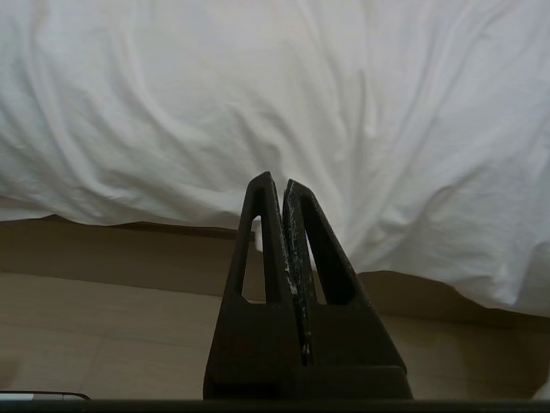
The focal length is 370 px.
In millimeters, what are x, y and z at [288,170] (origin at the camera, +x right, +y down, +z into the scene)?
(14, -41, 428)

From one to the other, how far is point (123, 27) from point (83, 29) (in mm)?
47

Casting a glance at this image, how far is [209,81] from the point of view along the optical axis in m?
0.416

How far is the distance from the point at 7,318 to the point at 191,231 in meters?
0.492

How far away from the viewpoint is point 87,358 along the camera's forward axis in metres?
0.744

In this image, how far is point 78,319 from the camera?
0.805 metres

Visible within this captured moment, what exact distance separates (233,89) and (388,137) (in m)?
0.179

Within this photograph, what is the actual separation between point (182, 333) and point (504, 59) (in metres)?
0.735

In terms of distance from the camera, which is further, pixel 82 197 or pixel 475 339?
pixel 475 339

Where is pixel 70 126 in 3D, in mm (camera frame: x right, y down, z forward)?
(-249, -97, 438)

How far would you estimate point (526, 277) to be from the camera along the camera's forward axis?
1.588 ft

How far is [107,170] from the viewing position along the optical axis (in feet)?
1.471

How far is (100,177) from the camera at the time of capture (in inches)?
18.08

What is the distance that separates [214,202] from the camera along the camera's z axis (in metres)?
0.449

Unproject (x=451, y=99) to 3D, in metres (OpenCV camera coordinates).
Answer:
(0.188, -0.114, 0.408)

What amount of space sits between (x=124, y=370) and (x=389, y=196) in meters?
0.637

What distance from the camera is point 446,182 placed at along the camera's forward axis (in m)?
0.400

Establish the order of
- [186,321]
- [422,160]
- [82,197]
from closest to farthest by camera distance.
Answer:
[422,160]
[82,197]
[186,321]

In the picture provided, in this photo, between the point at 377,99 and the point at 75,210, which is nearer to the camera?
the point at 377,99

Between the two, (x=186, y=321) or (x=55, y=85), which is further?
(x=186, y=321)

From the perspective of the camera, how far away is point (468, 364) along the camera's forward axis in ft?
2.578

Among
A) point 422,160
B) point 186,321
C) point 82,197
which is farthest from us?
point 186,321

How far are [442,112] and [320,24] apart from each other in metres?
0.178
